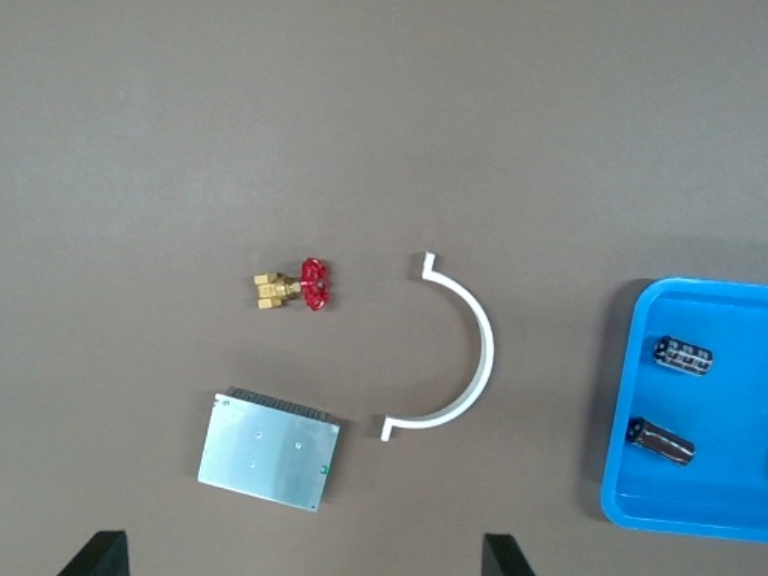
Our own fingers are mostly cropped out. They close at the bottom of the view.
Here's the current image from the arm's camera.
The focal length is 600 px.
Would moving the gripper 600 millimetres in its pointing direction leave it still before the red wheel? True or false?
False.
